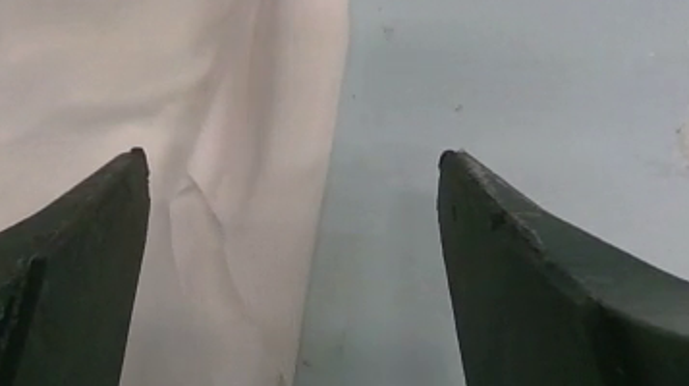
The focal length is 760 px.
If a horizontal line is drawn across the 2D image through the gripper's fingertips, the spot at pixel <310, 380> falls below it.
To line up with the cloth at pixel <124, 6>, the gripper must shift left.
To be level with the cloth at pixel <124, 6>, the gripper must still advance 2.1 in.
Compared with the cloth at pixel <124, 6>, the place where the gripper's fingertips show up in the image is lower.
